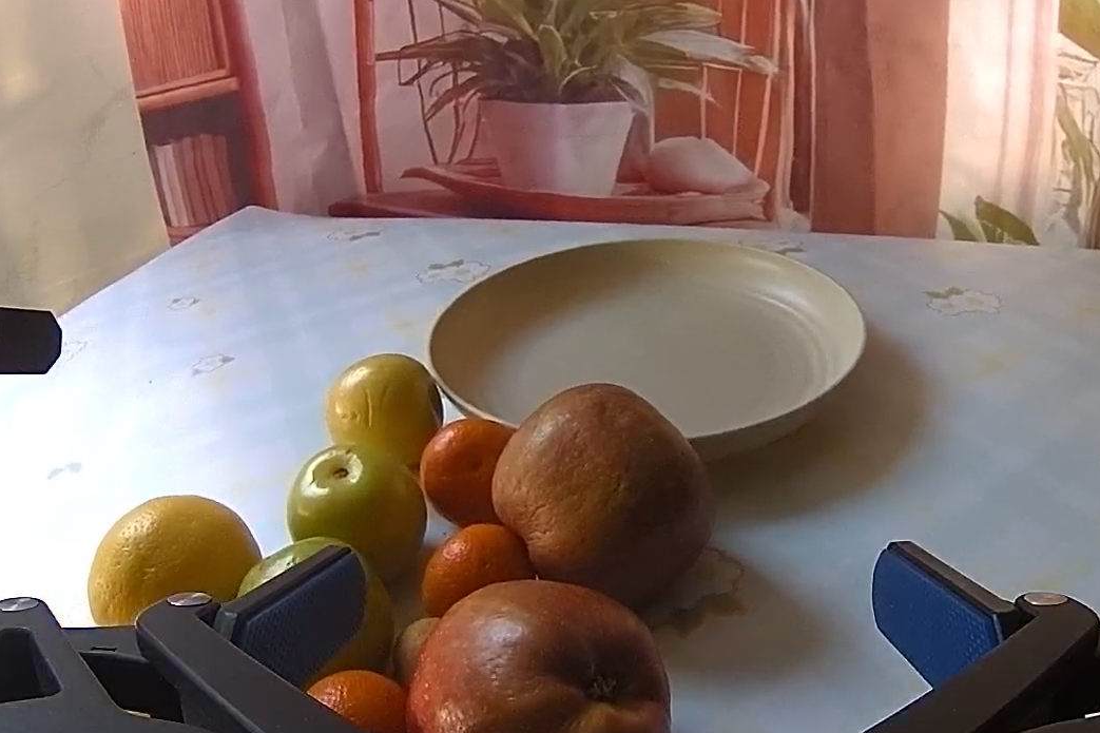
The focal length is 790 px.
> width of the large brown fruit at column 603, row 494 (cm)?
6.4 centimeters
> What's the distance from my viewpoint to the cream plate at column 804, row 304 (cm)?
38.2 centimeters
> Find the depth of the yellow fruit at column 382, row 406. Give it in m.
0.287 meters
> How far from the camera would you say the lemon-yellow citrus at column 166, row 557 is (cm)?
19.6 centimeters
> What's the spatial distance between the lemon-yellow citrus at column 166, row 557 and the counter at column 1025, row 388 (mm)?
349 millimeters
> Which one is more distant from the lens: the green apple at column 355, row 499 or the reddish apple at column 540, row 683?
the green apple
